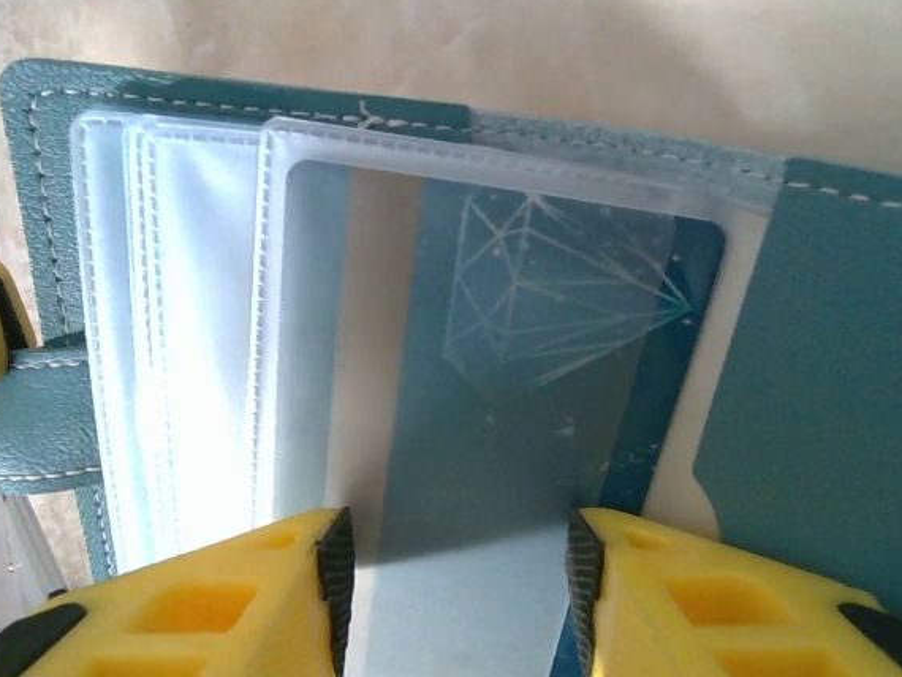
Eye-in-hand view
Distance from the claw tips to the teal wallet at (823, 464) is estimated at 5.0 centimeters.
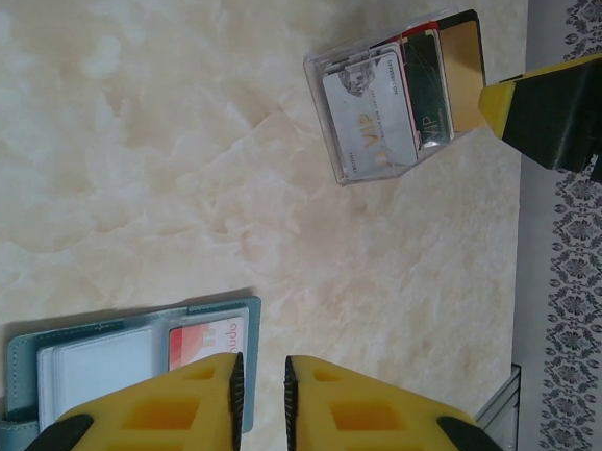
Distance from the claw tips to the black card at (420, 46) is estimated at 28.6 centimeters.
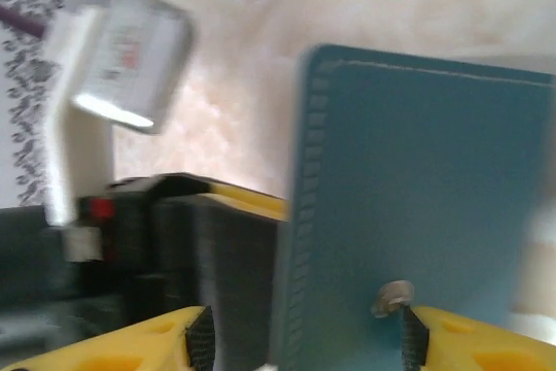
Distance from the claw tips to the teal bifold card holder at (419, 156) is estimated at 4.6 centimeters.
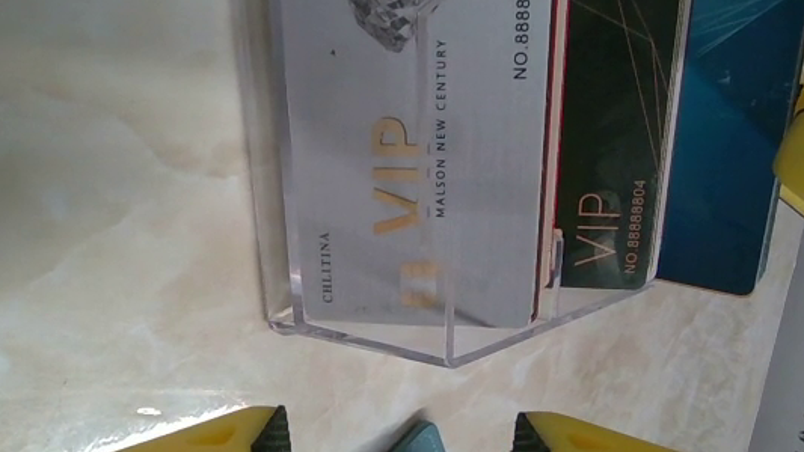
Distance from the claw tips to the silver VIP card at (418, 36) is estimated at 7.9 centimeters.
